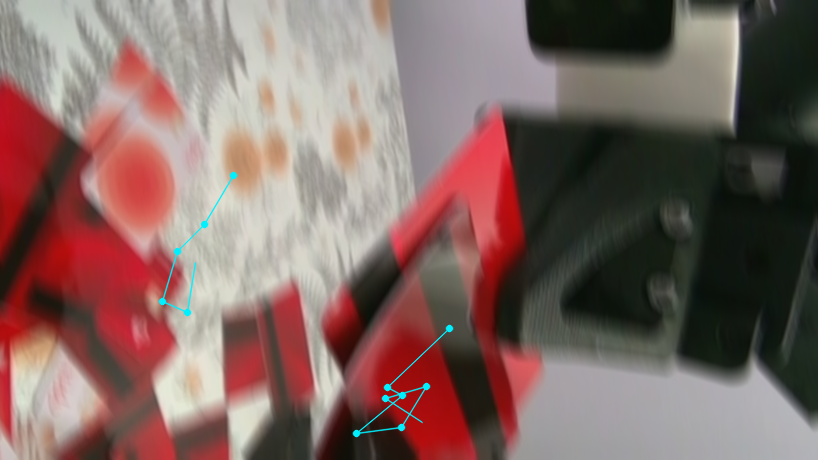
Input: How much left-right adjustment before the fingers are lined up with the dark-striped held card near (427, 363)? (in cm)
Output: The left/right gap between the gripper fingers and the dark-striped held card near (427, 363) measures 1.8 centimeters right.
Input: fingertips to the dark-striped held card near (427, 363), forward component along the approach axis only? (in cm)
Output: In the pointing direction, the distance still to close between the jaws and the dark-striped held card near (427, 363) is 2.1 centimeters.
